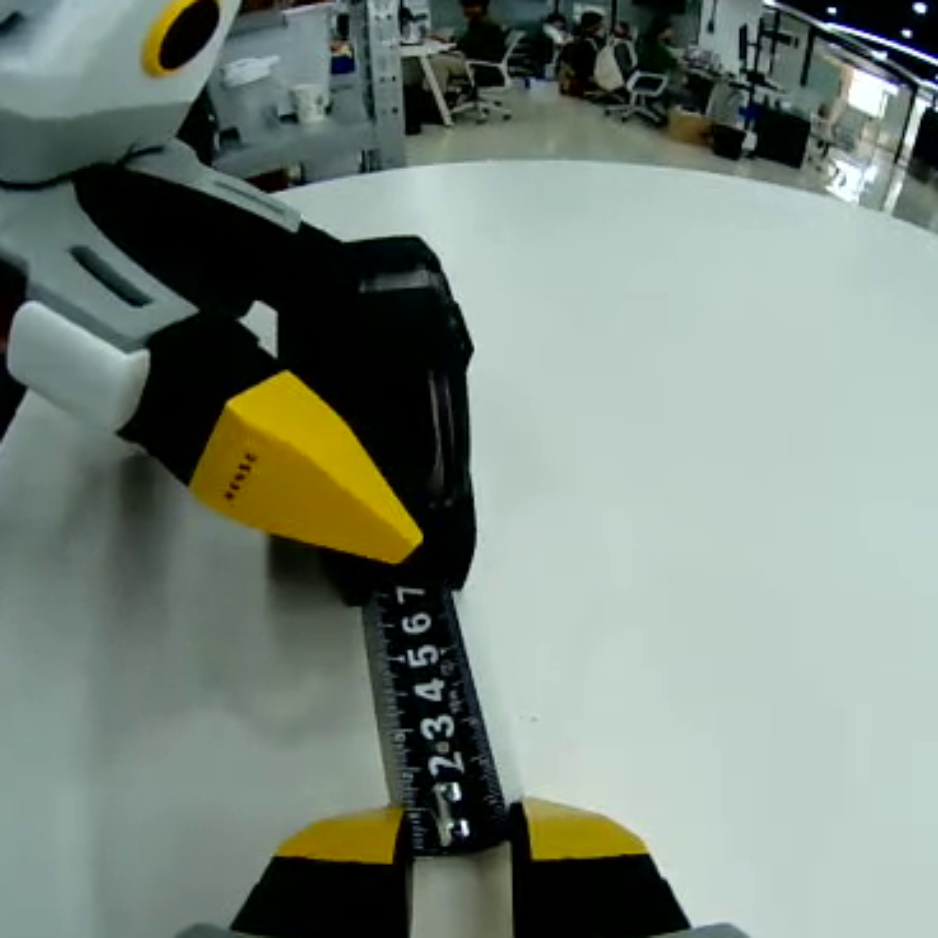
| the black tape measure grip opening | 0.024 m |
